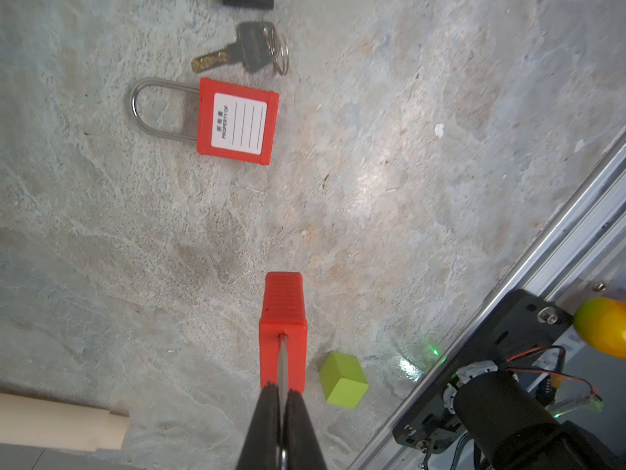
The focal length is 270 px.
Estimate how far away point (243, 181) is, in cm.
19.0
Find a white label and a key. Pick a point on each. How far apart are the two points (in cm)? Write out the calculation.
White label: at (238, 113), depth ≈ 15.6 cm
Key: at (249, 51), depth ≈ 16.0 cm
Offset in the image plane ≈ 3.7 cm
Depth offset = 16.0 - 15.6 = 0.4 cm
Straight-line distance = √(offset in the image plane² + depth offset²) = √(3.7² + 0.4²) = 3.7 cm
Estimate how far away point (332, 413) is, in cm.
29.1
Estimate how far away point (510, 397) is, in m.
0.232
